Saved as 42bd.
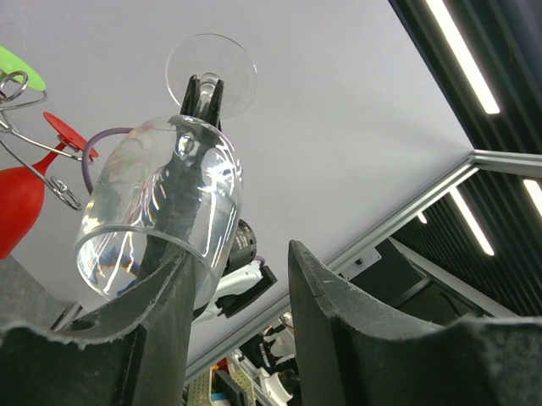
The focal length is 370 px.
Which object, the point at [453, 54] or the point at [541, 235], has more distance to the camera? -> the point at [541, 235]
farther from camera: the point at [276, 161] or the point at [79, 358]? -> the point at [276, 161]
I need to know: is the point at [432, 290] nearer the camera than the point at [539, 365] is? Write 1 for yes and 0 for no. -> 0
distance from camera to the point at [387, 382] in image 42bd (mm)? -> 51 mm
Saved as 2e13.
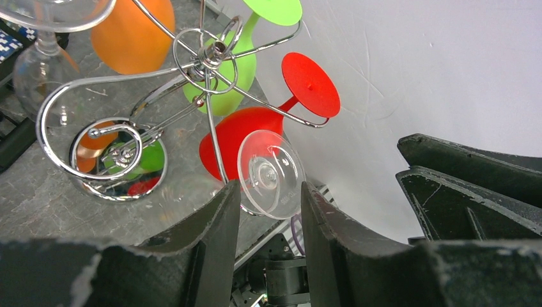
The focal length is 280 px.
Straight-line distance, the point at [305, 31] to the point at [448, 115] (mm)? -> 340 mm
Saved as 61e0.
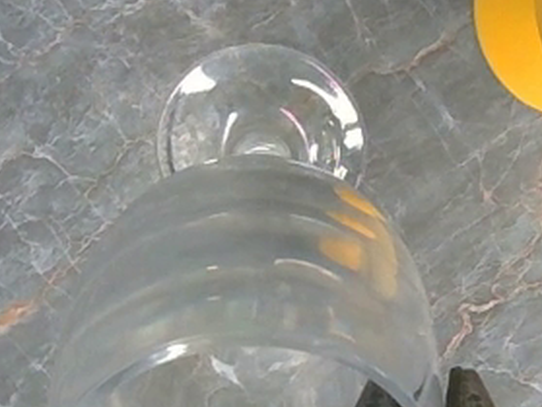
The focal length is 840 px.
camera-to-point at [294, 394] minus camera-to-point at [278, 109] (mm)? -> -143 mm
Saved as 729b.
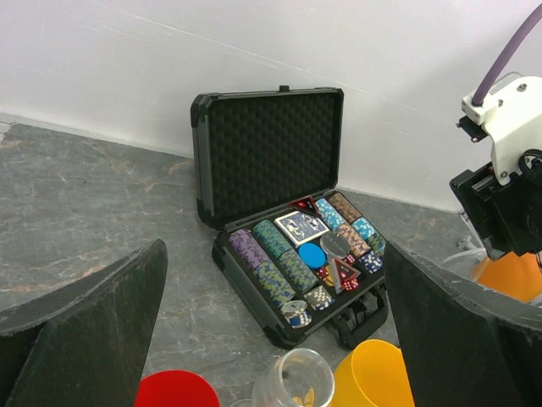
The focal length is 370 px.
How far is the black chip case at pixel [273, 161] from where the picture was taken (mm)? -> 666 mm
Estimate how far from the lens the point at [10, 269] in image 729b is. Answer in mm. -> 488 mm
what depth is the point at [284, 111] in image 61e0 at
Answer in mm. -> 289 mm
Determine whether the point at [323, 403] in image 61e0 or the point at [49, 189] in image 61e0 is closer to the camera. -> the point at [323, 403] in image 61e0
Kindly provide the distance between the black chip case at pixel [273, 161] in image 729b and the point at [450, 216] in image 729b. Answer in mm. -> 622 mm
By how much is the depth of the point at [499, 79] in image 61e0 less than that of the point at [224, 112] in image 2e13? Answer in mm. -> 95 mm
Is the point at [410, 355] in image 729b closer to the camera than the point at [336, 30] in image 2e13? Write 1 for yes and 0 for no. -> 1
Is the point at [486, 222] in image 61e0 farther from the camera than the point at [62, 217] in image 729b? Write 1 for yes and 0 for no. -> 0
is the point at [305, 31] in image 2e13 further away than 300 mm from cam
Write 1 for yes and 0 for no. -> 1
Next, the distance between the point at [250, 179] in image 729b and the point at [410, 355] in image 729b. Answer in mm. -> 535 mm
